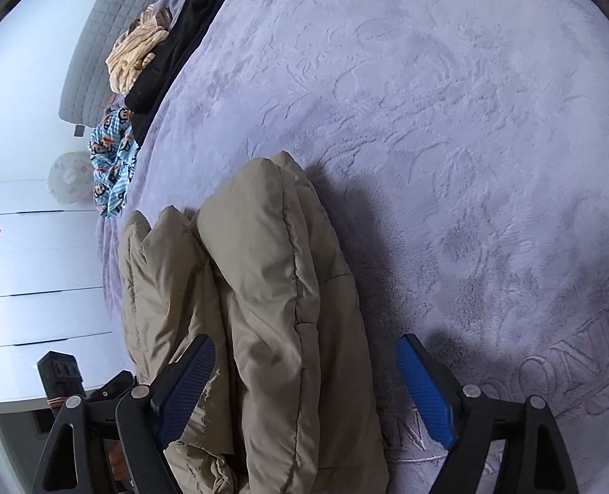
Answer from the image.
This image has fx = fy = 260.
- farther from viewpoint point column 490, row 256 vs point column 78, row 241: point column 78, row 241
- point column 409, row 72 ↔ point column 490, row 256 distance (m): 0.14
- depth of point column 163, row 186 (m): 0.47
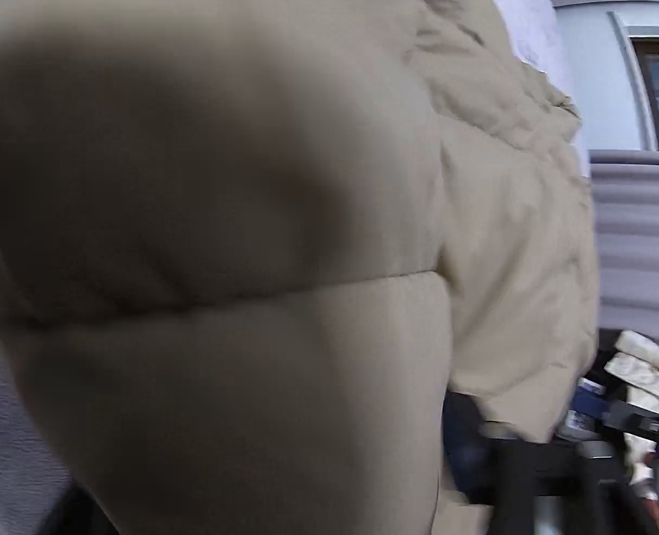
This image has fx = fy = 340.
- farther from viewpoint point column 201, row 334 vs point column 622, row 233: point column 622, row 233
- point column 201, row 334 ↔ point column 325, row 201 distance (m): 0.03
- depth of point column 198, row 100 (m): 0.04
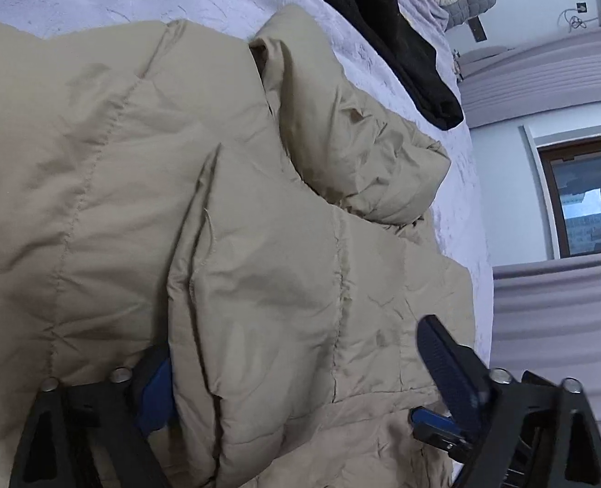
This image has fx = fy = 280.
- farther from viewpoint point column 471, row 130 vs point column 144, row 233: point column 471, row 130
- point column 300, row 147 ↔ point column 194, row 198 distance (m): 0.09
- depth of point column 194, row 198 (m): 0.10
